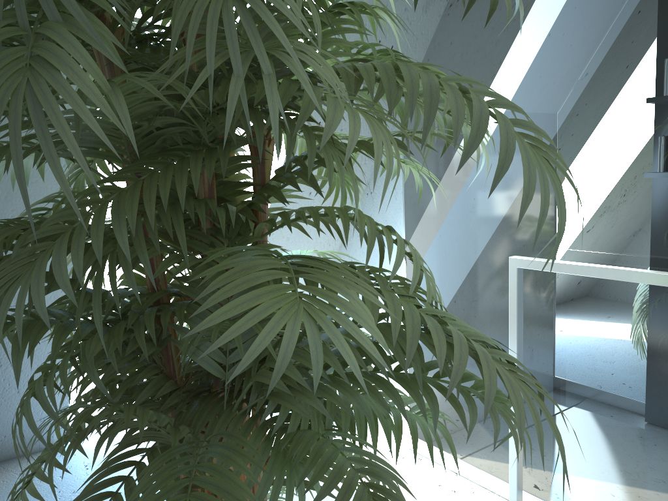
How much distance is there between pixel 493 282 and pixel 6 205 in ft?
4.92

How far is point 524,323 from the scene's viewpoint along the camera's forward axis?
184 cm

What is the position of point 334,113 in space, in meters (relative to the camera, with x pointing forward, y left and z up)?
(0.52, 0.00, 0.12)

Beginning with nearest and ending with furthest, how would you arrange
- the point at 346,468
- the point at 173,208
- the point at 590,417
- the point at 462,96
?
the point at 462,96, the point at 346,468, the point at 173,208, the point at 590,417

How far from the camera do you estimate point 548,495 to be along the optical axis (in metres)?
1.83

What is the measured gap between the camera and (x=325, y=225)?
2.92 feet

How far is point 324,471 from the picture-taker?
2.09ft

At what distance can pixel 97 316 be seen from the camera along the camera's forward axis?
2.15 feet

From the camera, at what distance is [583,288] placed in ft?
5.44

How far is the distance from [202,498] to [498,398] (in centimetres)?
38

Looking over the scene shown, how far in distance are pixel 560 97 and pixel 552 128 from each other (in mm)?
87

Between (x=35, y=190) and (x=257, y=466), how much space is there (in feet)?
4.40

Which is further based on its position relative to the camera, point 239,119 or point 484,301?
point 484,301

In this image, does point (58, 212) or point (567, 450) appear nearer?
point (58, 212)

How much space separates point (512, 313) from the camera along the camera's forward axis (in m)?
1.71

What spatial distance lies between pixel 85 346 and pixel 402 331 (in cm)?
38

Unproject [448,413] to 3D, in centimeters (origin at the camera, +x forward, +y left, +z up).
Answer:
(216, -43, -61)

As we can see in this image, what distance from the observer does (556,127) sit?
167 cm

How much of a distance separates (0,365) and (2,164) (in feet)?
4.45

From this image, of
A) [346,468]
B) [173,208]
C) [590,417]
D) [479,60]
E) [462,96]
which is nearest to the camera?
[462,96]

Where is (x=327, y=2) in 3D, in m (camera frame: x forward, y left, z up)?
(0.99, 0.01, 0.42)

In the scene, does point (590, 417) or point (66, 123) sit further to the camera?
point (590, 417)

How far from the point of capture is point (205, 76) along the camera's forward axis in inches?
16.4
